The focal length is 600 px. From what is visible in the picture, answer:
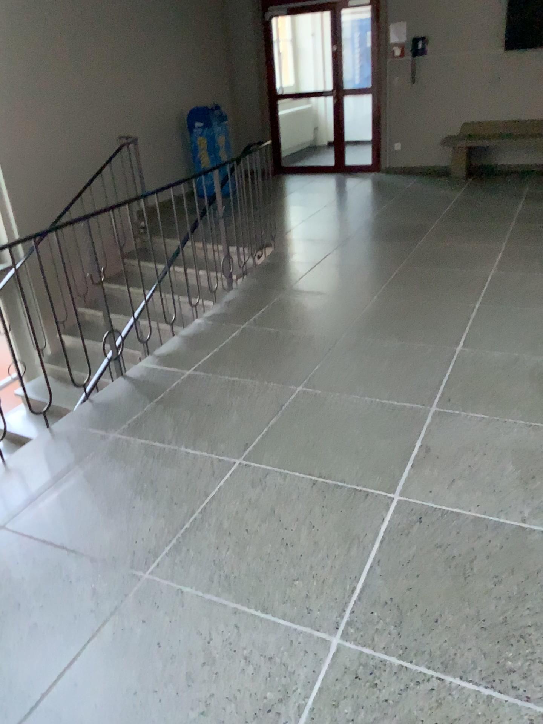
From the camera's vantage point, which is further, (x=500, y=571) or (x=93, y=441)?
(x=93, y=441)

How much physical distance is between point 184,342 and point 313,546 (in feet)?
6.38

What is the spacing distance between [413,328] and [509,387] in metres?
0.84

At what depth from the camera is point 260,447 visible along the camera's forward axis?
8.68 ft

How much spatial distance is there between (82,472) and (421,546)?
144 centimetres

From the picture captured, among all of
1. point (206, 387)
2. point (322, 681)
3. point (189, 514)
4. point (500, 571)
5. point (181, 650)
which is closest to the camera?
point (322, 681)

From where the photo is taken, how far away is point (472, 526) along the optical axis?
209cm

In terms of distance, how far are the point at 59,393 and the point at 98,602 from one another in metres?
1.35

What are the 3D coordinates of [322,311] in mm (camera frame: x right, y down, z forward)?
(347, -286, 3986)

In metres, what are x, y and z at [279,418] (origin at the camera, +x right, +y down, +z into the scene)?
(0.05, 0.31, 2.84)

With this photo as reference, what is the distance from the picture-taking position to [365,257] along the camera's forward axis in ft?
15.9

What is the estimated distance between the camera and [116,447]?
2.74m

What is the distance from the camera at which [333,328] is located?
12.2 ft

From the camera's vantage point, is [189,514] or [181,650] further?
[189,514]

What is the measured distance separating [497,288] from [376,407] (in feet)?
5.75

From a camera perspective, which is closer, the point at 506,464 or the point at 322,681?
the point at 322,681

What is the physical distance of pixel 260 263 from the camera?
4898mm

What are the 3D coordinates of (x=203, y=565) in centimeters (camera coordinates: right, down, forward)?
(-23, 72, 204)

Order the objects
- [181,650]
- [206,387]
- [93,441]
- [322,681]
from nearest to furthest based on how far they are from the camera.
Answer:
[322,681] < [181,650] < [93,441] < [206,387]

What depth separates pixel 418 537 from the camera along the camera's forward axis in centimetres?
206

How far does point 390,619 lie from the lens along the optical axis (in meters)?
1.78

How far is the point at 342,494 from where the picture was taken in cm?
231

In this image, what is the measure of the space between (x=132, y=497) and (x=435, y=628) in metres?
1.25
